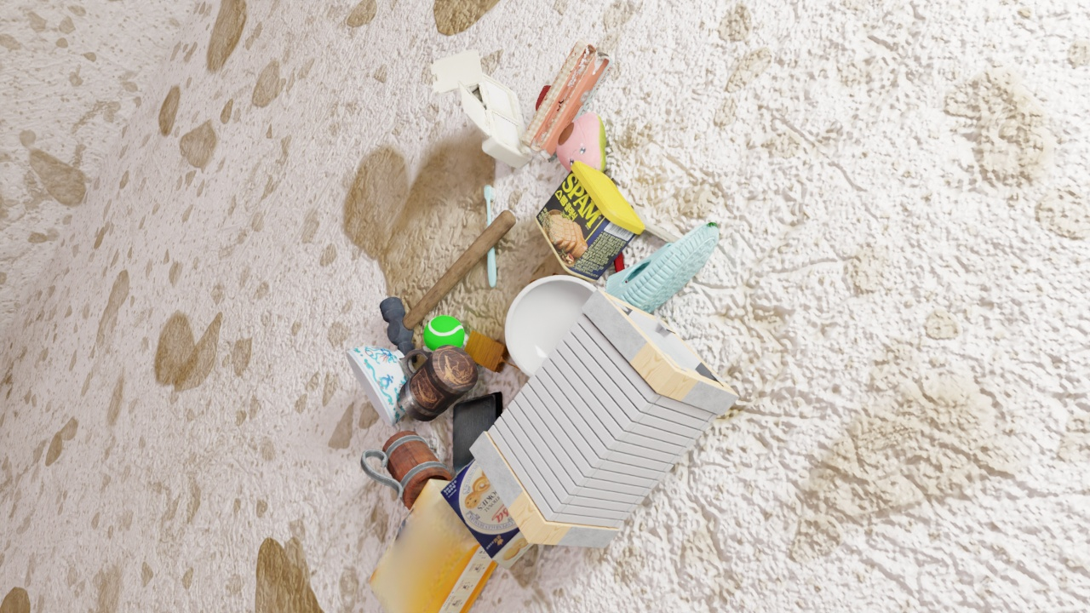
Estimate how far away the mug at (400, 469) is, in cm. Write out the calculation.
Edges: (363, 451), (411, 507)
Real size: about 11.1 cm
Size in the image = sqrt((411 - 363)^2 + (507 - 451)^2) = 74 px
Focal length: about 780 px
Distance from the camera = focal length * real size / size in the image = 780 * 11.1 / 74 = 117.0 cm
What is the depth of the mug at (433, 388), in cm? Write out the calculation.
Edges: (404, 383), (476, 383)
Real size: about 11.0 cm
Size in the image = 476 - 404 = 72 px
Distance from the camera = focal length * real size / size in the image = 780 * 11.0 / 72 = 119.2 cm
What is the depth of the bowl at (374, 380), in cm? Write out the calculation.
Edges: (352, 348), (395, 424)
Real size: about 14.3 cm
Size in the image = sqrt((395 - 352)^2 + (424 - 348)^2) = 87 px
Distance from the camera = focal length * real size / size in the image = 780 * 14.3 / 87 = 128.2 cm
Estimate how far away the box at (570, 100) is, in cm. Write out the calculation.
Edges: (596, 48), (530, 151)
Real size: about 18.9 cm
Size in the image = sqrt((596 - 530)^2 + (151 - 48)^2) = 122 px
Distance from the camera = focal length * real size / size in the image = 780 * 18.9 / 122 = 120.8 cm
